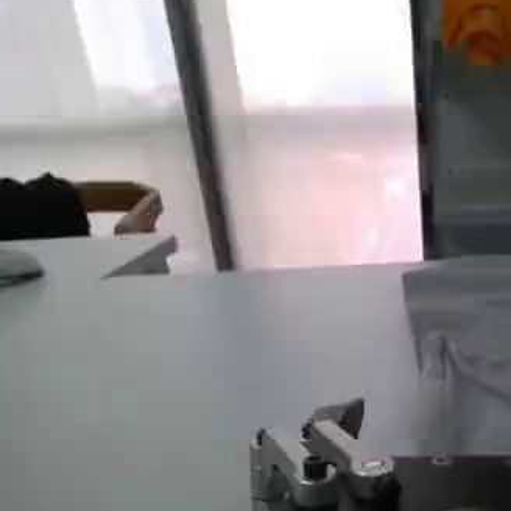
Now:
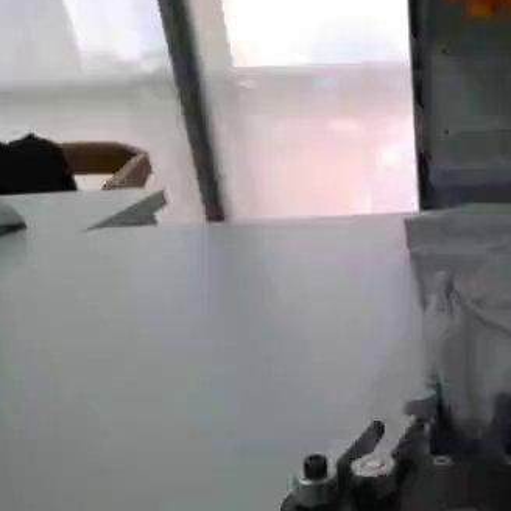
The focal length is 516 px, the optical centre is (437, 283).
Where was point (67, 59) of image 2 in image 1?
[83, 97]
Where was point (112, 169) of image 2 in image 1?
[125, 207]
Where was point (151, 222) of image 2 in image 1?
[164, 269]
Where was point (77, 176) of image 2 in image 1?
[90, 214]
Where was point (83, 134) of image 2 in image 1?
[96, 172]
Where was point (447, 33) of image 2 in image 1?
[451, 77]
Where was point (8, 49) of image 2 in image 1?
[30, 92]
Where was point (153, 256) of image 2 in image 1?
[164, 306]
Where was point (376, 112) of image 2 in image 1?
[382, 151]
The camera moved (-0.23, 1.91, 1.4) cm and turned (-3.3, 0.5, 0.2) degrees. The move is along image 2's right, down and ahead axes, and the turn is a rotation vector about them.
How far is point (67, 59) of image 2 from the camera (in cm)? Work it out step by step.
In image 1: (83, 97)
Lens distortion: small
Corrected for the turn = (83, 97) rotated by (3.3, -0.5, -0.2) degrees = (67, 63)
Shift in y = 63 - 59 = 4 px, too small to triangulate
Estimated depth ≈ 152.3 cm
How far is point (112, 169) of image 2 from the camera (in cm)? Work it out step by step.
In image 1: (125, 207)
Lens distortion: small
Corrected for the turn = (125, 207) rotated by (3.3, -0.5, -0.2) degrees = (115, 177)
Shift in y = 177 - 169 = 8 px, too small to triangulate
Estimated depth ≈ 148.0 cm
